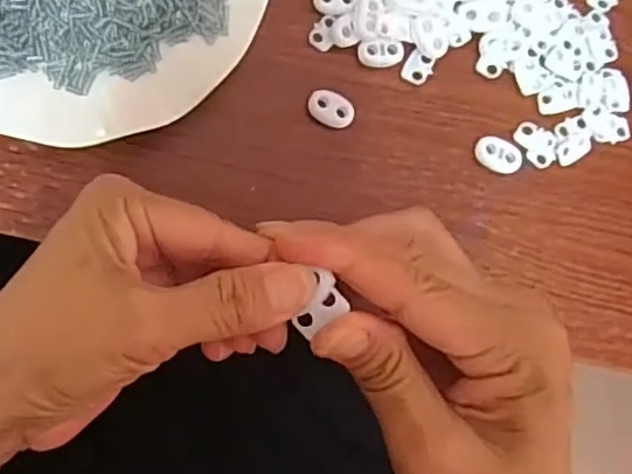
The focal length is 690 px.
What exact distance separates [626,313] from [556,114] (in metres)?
0.101

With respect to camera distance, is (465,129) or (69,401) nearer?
(69,401)

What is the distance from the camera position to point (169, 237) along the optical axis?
0.229 meters

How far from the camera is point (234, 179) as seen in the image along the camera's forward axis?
32.8 centimetres

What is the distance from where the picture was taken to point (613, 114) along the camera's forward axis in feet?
1.234

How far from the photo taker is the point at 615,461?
95.2cm

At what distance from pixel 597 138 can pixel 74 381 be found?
28.9 cm

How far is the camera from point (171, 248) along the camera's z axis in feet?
0.754

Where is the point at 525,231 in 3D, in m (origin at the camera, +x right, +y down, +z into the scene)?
(0.097, -0.004, 0.362)

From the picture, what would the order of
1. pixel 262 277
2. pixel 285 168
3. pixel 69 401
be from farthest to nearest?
1. pixel 285 168
2. pixel 262 277
3. pixel 69 401

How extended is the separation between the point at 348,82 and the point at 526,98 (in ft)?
0.298

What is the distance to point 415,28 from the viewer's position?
34.5 cm

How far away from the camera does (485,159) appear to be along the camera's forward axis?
0.358m

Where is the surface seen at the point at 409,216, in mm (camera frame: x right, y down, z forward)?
(32, -8, 267)

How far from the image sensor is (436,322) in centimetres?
23.2

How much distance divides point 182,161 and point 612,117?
0.216 m

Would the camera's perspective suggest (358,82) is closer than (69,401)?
No

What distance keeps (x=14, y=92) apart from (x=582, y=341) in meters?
0.294

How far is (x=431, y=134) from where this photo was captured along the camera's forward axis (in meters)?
0.355

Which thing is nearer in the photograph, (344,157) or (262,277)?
(262,277)

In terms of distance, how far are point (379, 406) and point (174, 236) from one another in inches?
3.42

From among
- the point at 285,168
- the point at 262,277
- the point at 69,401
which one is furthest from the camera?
the point at 285,168

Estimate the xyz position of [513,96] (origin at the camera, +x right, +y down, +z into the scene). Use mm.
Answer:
(95, -72, 368)
